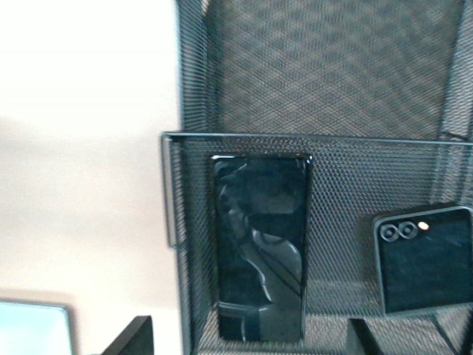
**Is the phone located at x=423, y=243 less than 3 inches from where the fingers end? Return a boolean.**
false

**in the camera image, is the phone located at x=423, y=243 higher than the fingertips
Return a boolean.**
true

